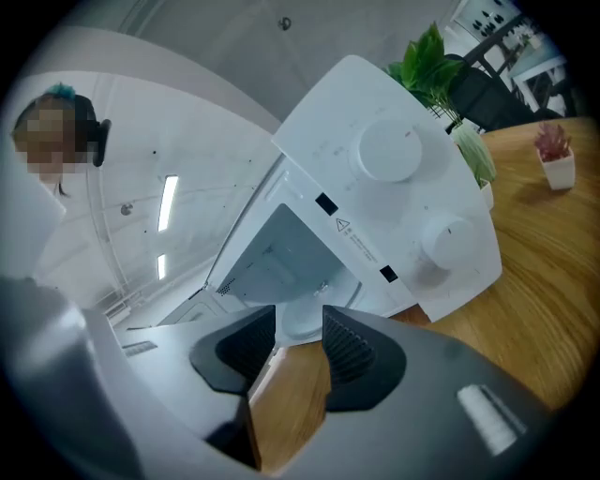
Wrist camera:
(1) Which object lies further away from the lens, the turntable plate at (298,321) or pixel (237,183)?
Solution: Pixel (237,183).
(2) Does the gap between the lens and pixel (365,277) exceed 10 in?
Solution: No.
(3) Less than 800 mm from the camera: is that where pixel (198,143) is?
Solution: No.
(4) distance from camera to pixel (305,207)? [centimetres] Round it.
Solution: ~14 cm.
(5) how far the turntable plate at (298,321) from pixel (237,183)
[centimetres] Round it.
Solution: ~422 cm.
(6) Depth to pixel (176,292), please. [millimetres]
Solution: ~3562 mm.
